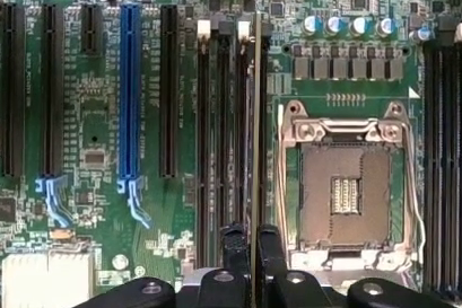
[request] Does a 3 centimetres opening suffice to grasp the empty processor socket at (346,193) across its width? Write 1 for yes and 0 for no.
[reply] 0
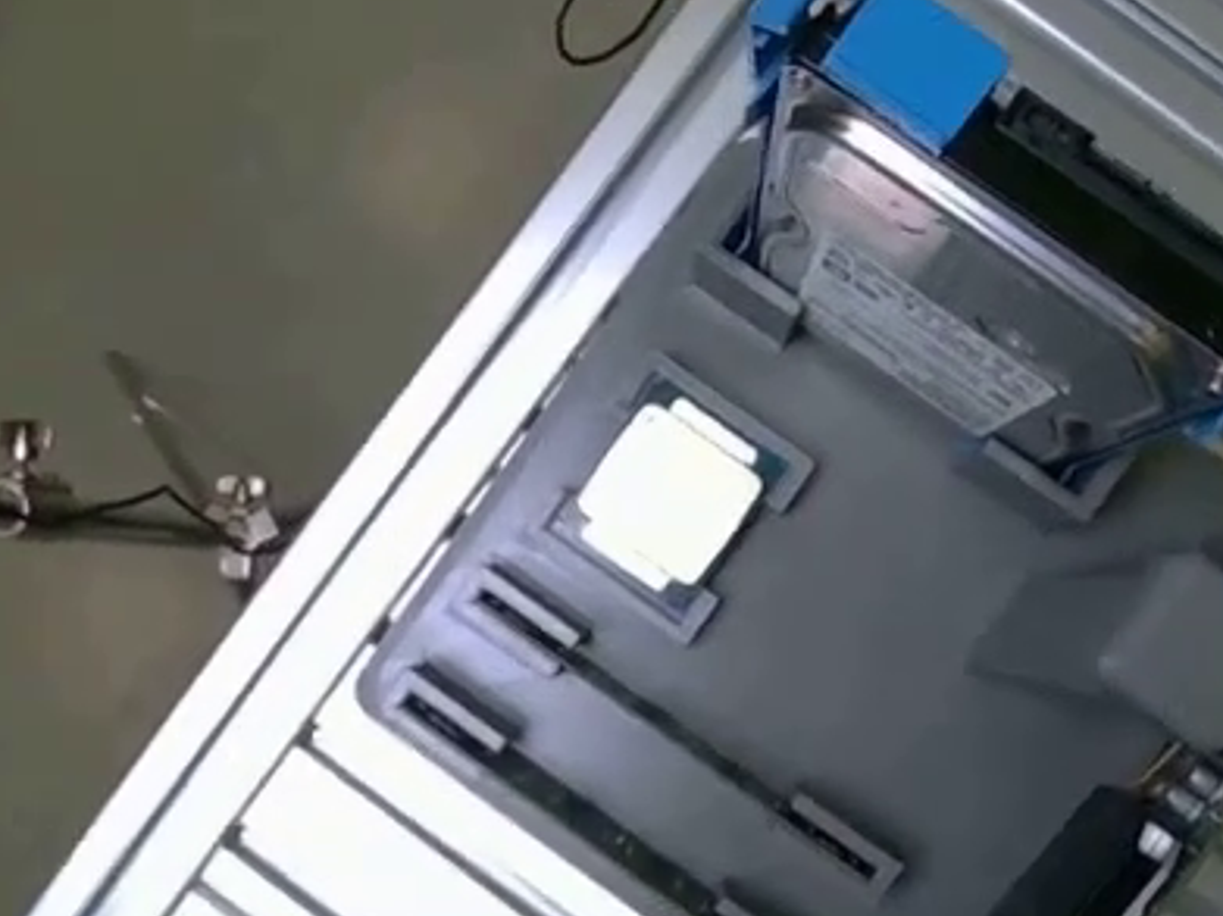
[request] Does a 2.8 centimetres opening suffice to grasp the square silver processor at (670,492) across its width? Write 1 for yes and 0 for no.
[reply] 0
